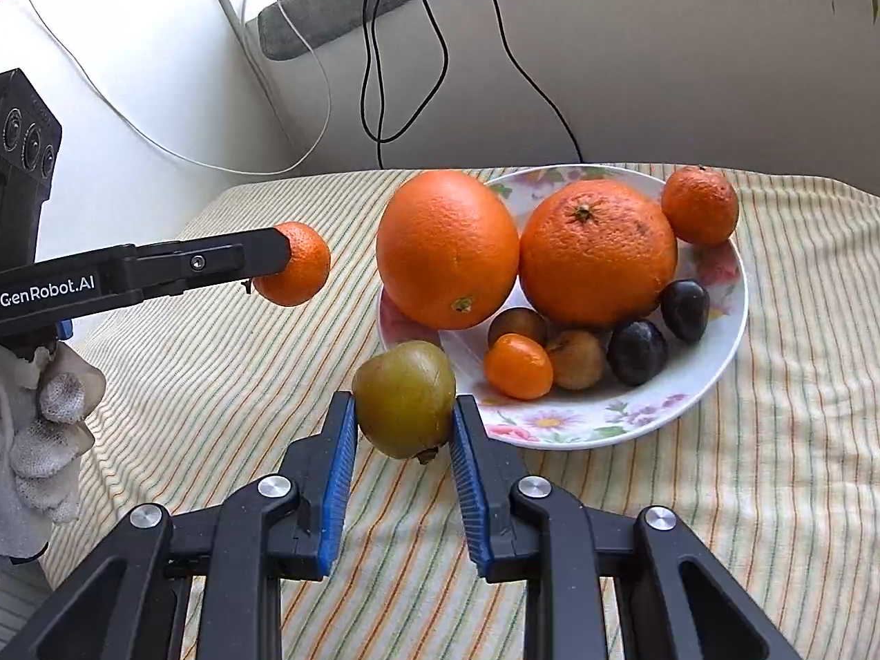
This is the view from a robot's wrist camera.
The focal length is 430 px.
Given the green fruit at (404, 390) and the floral white plate at (611, 412), the farther one from the lens is the floral white plate.
The breadth of the green fruit at (404, 390) is about 28 mm.
